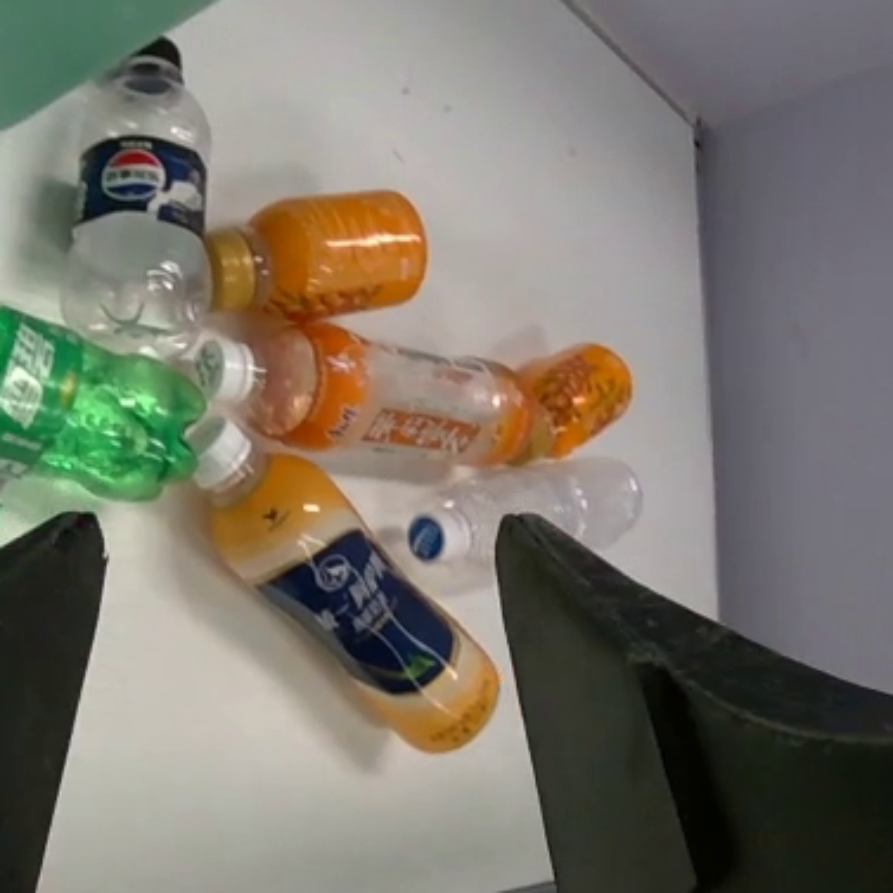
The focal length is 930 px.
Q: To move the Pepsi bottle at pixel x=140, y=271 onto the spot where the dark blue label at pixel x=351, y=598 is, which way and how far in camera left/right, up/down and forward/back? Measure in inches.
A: 3.4 inches to the right, 5.6 inches down, 2.5 inches forward
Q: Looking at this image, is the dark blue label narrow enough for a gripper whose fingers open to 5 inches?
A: yep
